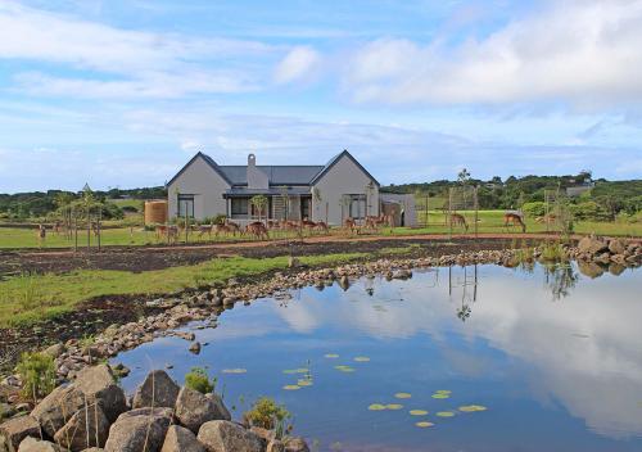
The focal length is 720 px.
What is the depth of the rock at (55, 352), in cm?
995.3
